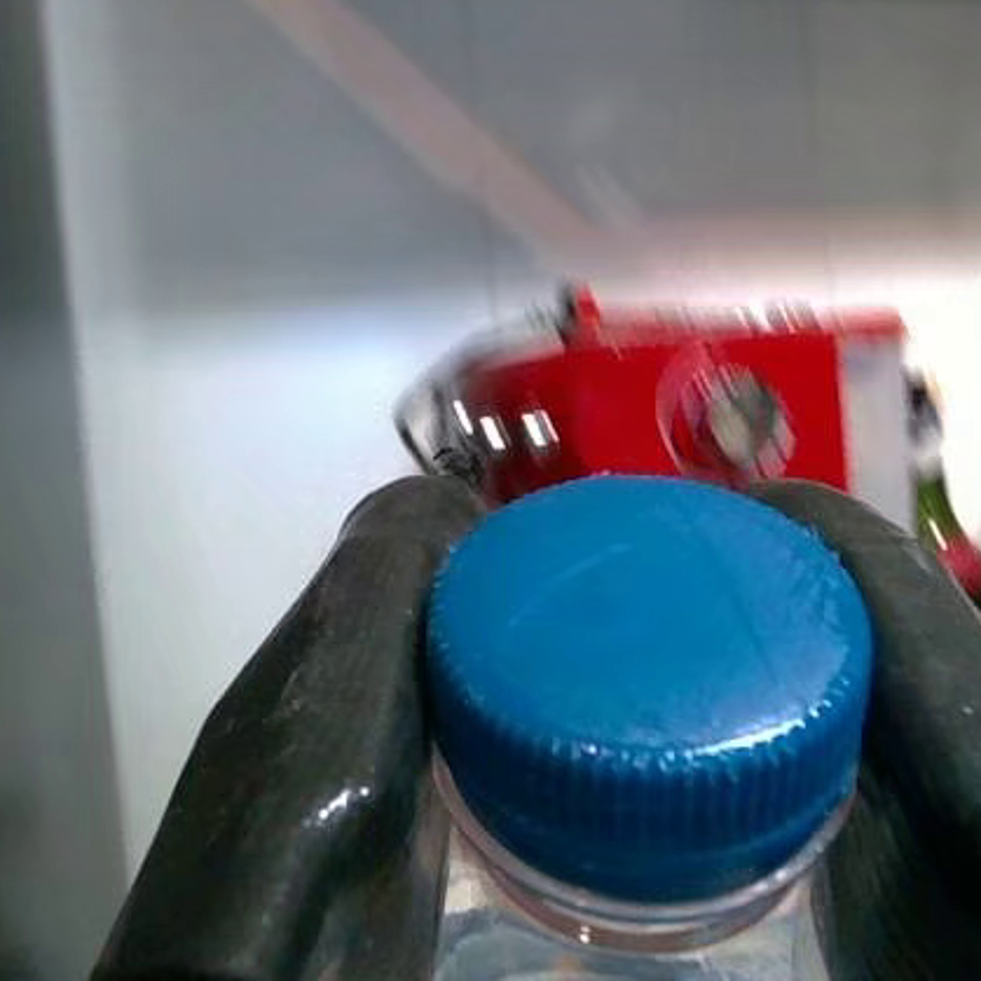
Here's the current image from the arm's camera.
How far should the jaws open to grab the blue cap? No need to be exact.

1 inch

